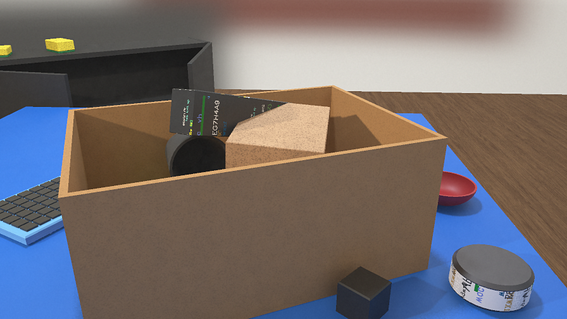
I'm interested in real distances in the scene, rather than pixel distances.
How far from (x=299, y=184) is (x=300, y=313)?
0.480 feet

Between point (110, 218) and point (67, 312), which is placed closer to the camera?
point (110, 218)

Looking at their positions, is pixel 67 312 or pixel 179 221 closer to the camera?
pixel 179 221

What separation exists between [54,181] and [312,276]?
0.48m

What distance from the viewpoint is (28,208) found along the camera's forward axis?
0.65 metres

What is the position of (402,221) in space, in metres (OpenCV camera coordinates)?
(0.133, 0.070, 0.502)

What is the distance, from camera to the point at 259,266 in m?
0.45

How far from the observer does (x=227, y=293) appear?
44.5 cm

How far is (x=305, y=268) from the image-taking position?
1.548ft

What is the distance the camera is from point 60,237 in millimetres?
608

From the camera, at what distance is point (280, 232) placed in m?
0.44

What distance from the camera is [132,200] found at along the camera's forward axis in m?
0.37

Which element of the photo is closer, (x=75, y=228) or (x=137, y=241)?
(x=75, y=228)

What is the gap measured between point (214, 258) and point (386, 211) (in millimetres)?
191

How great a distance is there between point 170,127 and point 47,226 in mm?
254

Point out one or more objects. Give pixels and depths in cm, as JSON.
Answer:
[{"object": "box", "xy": [212, 112], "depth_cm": 50.5}, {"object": "block", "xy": [363, 295], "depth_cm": 44.4}, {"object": "can", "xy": [491, 278], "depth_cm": 47.7}]

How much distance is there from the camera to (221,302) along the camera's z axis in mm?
446

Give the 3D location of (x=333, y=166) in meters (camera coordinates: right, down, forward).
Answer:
(0.048, 0.006, 0.438)
